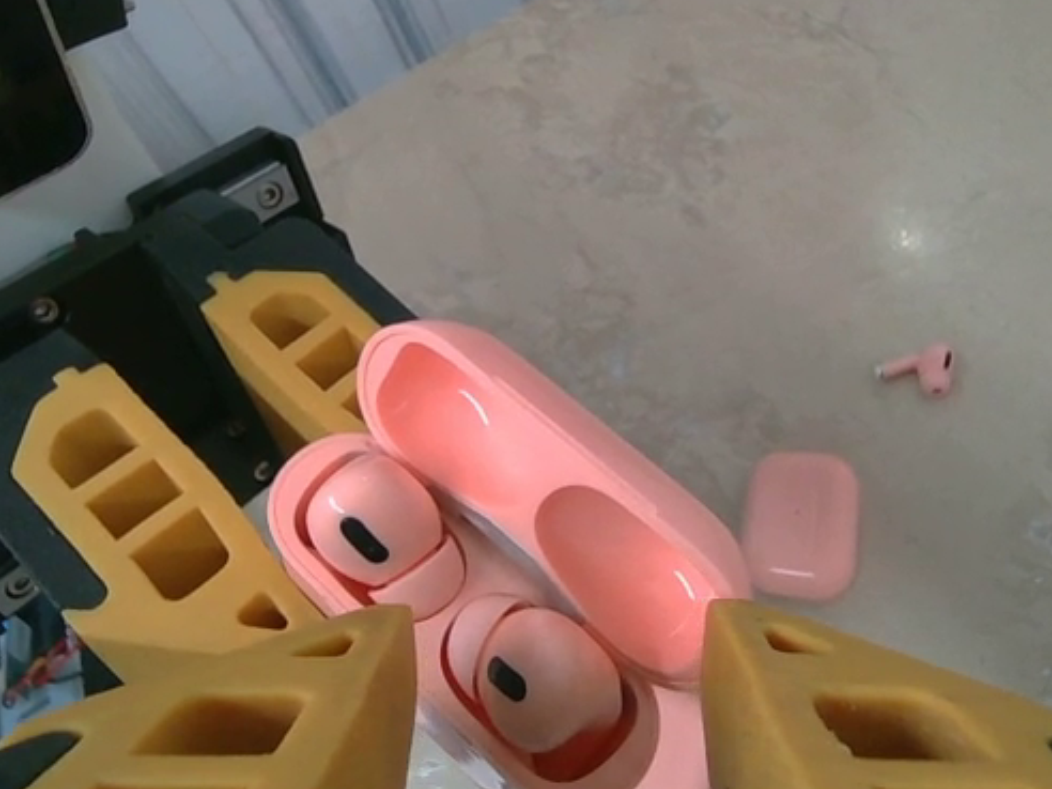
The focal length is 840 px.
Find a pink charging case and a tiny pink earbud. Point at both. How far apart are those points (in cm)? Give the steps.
Pink charging case: at (567, 522), depth: about 10.4 cm
Tiny pink earbud: at (548, 685), depth: about 10.0 cm
Offset across the image: about 1.9 cm
Depth offset = 10.4 - 10.0 = 0.4 cm
Straight-line distance = sqrt(offset across the image^2 + depth offset^2) = sqrt(1.9^2 + 0.4^2) = 1.9 cm
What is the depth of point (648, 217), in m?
0.477
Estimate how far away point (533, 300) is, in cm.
46.5
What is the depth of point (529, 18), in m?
0.629
